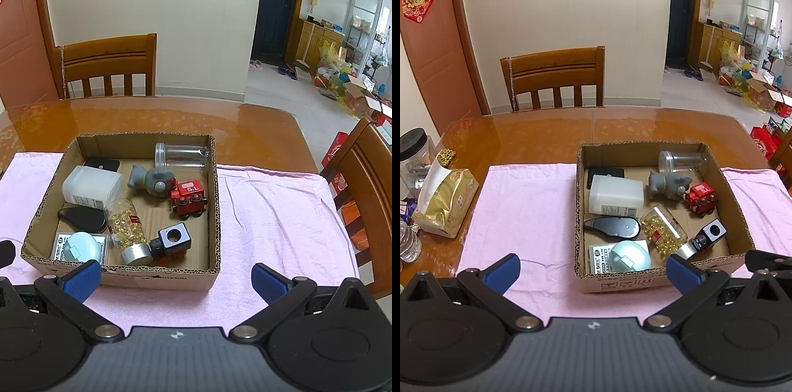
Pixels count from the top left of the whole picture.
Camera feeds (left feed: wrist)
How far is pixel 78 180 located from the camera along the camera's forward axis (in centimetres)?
32.5

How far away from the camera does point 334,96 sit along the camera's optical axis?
2569 mm

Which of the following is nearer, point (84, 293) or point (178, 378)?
point (178, 378)

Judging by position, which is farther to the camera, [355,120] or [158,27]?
[355,120]

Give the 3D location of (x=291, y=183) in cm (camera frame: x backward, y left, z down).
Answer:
(-43.4, -18.7, -2.6)

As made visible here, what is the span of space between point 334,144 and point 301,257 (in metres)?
1.449

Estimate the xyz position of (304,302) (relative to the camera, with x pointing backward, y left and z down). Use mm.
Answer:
(-73, -40, 38)

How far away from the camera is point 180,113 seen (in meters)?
0.557

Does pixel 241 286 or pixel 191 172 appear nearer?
pixel 241 286

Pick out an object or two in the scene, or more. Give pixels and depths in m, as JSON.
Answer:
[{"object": "capsule bottle", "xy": [127, 228], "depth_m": 0.288}, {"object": "cardboard box", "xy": [214, 195], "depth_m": 0.316}, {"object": "red toy train", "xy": [189, 196], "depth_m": 0.342}, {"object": "tabletop", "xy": [154, 116], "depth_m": 0.540}, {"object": "grey figurine", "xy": [154, 180], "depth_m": 0.341}]

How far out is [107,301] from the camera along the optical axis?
27.8cm

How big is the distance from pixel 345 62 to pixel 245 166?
3622 millimetres

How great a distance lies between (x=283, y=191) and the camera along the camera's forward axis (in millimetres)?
420

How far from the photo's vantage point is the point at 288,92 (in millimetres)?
2409

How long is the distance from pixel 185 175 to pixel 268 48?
3.771 m

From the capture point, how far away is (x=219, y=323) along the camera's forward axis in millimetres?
274

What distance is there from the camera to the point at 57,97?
6.218 feet

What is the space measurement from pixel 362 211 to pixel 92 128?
0.656 metres
